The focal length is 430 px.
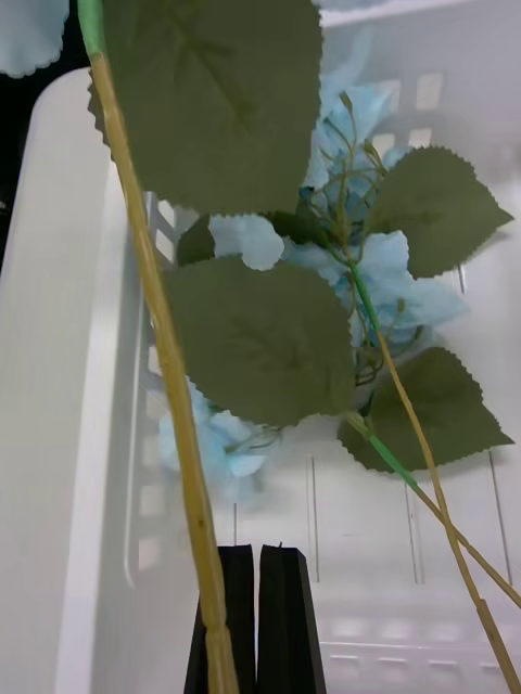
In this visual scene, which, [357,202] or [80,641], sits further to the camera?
[357,202]

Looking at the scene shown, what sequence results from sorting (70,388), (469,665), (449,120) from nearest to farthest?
(469,665) < (449,120) < (70,388)

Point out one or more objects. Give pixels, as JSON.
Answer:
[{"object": "blue flower", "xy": [163, 359]}]

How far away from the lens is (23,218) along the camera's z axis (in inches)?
15.63

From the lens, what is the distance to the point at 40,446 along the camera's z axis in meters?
0.327

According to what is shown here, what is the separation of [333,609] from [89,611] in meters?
0.143

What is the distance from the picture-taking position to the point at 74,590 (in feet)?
0.608

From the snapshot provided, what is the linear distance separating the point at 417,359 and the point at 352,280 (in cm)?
6.5

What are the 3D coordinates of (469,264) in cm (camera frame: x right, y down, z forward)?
(14.8, -5.8, 29.6)

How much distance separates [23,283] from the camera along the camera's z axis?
376mm

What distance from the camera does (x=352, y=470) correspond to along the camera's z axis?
273 mm

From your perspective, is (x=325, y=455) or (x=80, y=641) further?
(x=325, y=455)

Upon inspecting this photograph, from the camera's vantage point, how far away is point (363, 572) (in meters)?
0.255

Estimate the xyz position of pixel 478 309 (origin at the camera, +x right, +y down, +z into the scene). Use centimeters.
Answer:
(14.8, -2.6, 28.6)

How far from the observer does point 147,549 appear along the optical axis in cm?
22.5

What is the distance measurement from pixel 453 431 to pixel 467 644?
11.7 centimetres

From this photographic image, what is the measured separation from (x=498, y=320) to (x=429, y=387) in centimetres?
7.0

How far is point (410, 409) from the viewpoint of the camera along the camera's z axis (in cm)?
26.1
